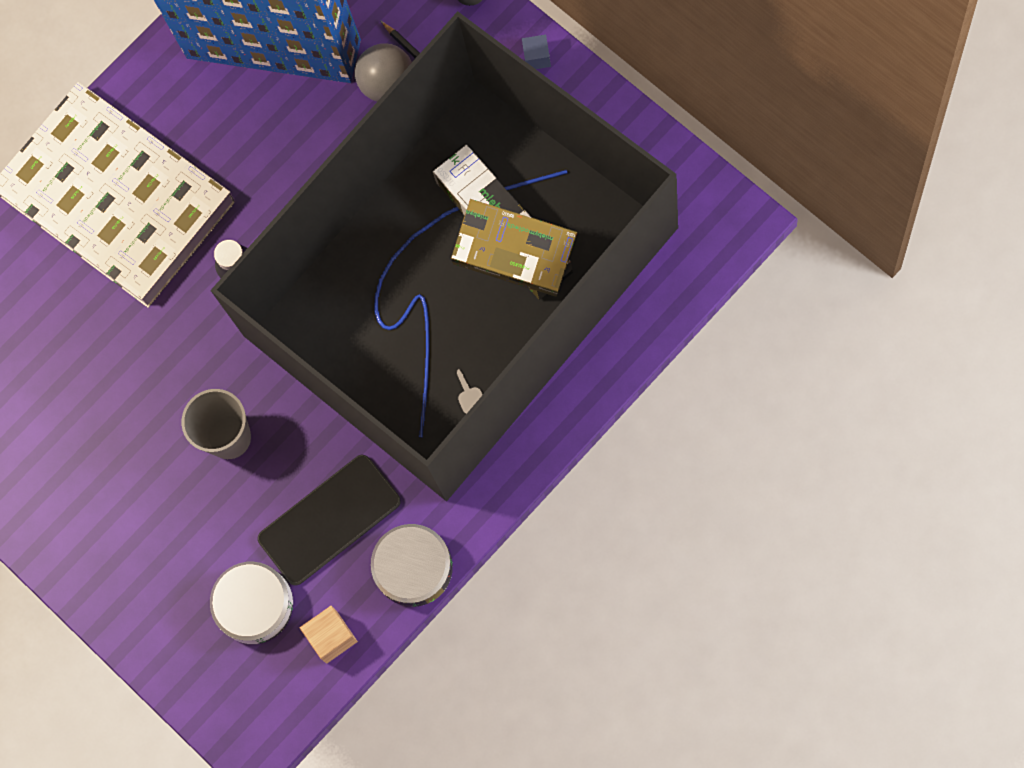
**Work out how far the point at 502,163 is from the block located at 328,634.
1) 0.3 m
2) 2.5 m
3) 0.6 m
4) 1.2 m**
3

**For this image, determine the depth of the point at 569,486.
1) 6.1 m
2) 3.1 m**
2

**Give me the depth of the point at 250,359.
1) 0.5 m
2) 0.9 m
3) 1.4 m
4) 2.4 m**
4

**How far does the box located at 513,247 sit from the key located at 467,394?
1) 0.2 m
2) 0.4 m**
1

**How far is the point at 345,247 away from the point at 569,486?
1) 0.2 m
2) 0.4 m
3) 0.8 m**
3

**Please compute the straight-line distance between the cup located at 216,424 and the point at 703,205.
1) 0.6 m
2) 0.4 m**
1

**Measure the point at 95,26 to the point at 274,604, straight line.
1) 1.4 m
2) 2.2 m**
1

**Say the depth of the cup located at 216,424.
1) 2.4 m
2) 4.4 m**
1

